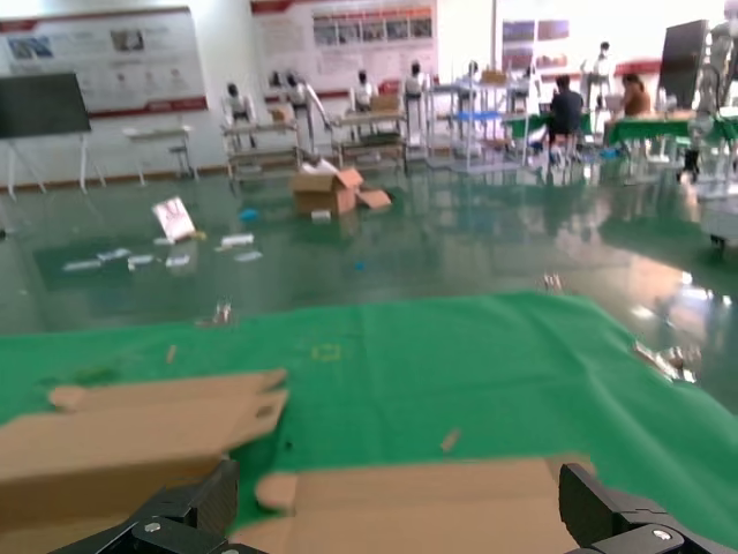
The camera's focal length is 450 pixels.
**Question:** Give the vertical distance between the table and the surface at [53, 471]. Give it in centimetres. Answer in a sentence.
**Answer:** It's 4.5 cm up.

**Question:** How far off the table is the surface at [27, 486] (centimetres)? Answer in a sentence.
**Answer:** It's 3.8 cm up.

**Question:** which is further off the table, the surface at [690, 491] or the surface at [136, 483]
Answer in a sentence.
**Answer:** It's the surface at [136, 483].

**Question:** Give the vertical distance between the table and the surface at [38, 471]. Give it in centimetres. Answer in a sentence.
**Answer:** Its height is 4.4 cm.

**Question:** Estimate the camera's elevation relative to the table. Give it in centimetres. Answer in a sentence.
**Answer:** It's 32.8 cm up.

